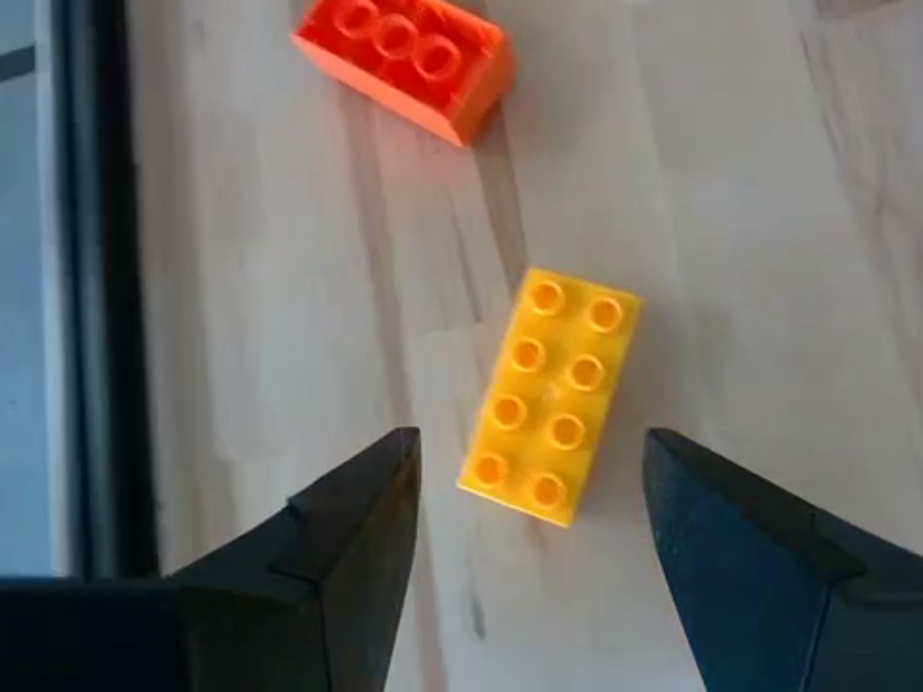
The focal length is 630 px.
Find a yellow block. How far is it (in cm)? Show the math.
Pixel: (548, 393)
Opposite edges: (514, 508), (586, 281)
Size in pixels = √((586 − 514)² + (508 − 281)²) = 238 px
Physical size ≈ 6.4 cm
Distance = focal length × physical size ÷ size in pixels = 630 × 6.4 ÷ 238 = 16.9 cm
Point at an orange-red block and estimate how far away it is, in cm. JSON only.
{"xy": [406, 60], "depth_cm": 19.2}
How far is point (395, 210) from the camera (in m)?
0.209
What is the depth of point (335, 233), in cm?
21.4
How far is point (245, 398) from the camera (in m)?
0.214
